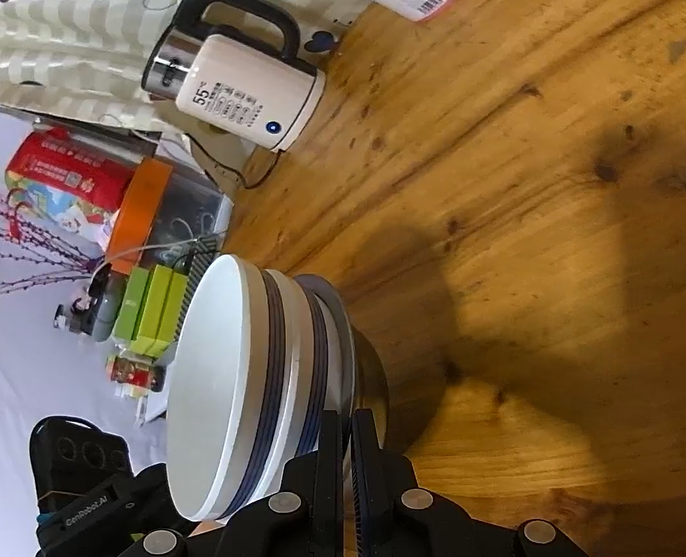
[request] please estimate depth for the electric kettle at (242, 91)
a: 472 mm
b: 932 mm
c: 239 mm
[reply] a: 472 mm
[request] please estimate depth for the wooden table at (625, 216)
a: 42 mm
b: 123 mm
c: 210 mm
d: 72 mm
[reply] b: 123 mm
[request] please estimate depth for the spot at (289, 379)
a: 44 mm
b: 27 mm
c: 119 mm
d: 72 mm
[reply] c: 119 mm
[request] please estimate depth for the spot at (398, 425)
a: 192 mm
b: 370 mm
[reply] a: 192 mm
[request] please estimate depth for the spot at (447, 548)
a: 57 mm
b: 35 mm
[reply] a: 57 mm
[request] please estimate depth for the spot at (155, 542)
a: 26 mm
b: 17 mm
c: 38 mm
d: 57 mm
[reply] d: 57 mm
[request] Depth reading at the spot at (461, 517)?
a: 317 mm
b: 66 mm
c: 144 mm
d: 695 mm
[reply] b: 66 mm
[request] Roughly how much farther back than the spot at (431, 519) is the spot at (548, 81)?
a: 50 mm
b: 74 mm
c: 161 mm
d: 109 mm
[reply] d: 109 mm
